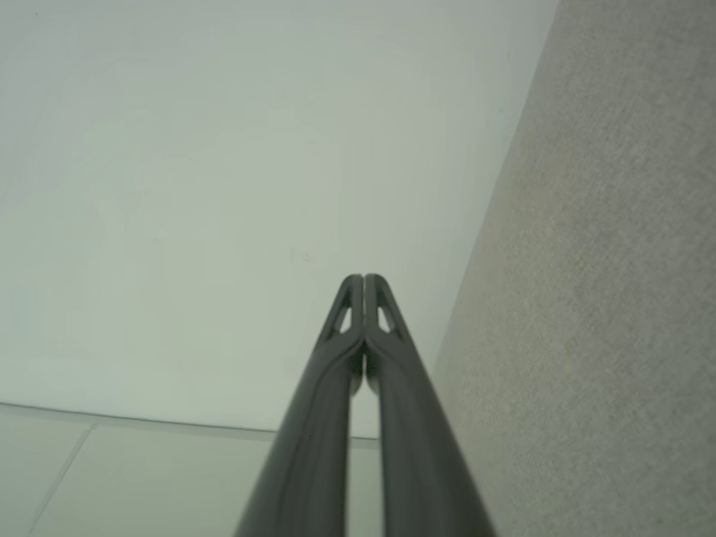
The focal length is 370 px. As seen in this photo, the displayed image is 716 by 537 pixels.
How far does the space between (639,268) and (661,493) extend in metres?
0.103

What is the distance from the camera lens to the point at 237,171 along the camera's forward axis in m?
0.614

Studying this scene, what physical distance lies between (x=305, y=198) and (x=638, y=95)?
0.509 meters

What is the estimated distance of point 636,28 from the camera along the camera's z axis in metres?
0.191

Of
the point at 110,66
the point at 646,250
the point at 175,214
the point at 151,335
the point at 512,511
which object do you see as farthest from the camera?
the point at 151,335

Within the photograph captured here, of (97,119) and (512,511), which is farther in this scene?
(97,119)

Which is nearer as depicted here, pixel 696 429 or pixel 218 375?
pixel 696 429

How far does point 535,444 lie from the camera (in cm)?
25.9

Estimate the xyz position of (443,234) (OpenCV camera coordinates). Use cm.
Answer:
(15.4, -6.2, 65.7)

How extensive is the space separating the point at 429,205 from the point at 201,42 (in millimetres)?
417

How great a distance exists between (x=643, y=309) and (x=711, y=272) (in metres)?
0.038

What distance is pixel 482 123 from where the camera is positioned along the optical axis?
1.762ft

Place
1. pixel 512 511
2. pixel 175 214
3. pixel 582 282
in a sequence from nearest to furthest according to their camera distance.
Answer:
pixel 582 282 < pixel 512 511 < pixel 175 214

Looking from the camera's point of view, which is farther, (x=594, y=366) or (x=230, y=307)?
(x=230, y=307)

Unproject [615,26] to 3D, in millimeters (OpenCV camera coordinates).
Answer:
(156, -146, 210)

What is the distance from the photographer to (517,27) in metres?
0.461

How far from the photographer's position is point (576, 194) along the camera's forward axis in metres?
0.236

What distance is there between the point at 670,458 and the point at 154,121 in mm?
693

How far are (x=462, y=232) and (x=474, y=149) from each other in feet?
0.492

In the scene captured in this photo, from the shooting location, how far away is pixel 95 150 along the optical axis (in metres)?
0.600

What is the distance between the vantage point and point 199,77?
528 mm

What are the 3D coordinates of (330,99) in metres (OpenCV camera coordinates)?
(-0.040, -0.249, 0.533)

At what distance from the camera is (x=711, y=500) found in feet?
0.441
